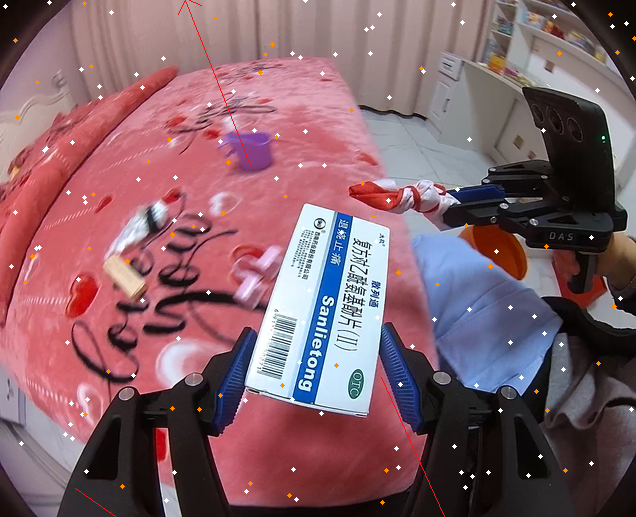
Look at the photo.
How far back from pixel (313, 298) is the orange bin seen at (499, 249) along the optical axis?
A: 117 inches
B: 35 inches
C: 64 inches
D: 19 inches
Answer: D
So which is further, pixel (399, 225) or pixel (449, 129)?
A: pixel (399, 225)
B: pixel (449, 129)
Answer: B
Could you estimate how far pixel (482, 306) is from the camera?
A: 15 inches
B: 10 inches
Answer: B
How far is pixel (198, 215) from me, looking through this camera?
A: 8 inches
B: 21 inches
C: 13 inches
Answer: C
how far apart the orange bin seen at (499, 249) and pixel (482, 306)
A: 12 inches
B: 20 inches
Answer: B
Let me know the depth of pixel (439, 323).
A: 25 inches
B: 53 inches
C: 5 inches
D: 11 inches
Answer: D
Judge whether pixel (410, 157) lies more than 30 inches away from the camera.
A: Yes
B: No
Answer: A
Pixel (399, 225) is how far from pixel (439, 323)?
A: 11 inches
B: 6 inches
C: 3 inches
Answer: B
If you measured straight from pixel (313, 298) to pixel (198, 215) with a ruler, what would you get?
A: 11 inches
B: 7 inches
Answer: A
